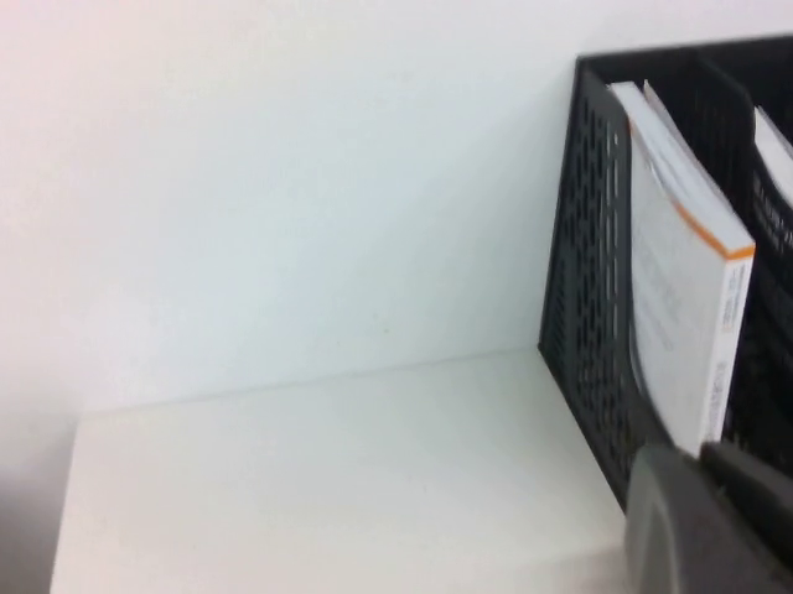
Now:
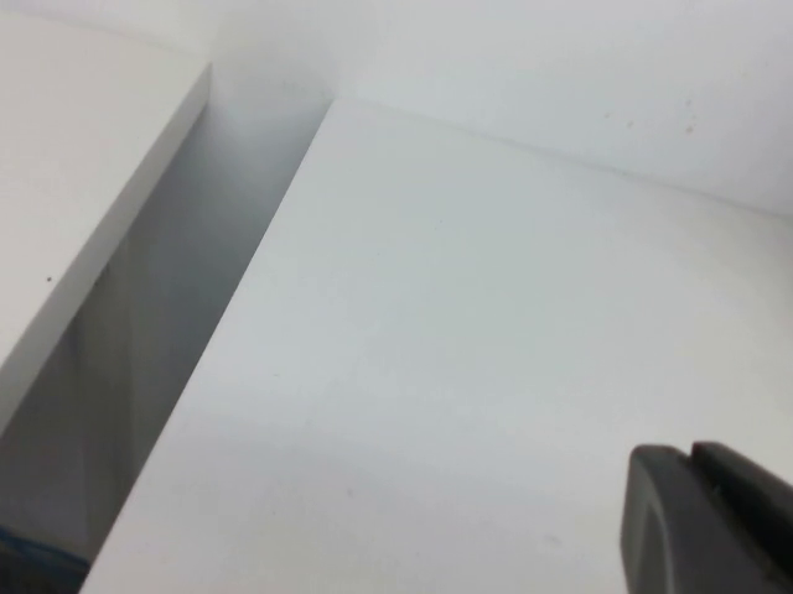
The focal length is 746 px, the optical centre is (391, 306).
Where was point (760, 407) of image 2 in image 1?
out of view
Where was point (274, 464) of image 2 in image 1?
out of view
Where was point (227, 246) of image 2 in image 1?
[38, 556]
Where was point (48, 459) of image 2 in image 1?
out of view
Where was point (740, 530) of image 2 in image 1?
on the gripper
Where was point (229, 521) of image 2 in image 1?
out of view
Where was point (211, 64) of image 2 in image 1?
out of view
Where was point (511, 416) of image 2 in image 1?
out of view
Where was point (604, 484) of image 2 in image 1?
out of view
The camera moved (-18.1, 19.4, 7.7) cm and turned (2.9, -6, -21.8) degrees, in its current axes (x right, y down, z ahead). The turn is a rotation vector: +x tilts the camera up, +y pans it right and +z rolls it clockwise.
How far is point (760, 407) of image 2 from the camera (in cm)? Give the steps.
In image 1: out of view, so can't triangulate
Depth by eye ≈ 38.9 cm
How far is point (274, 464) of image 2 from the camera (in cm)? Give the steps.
In image 1: out of view, so can't triangulate
Depth by eye ≈ 28.6 cm
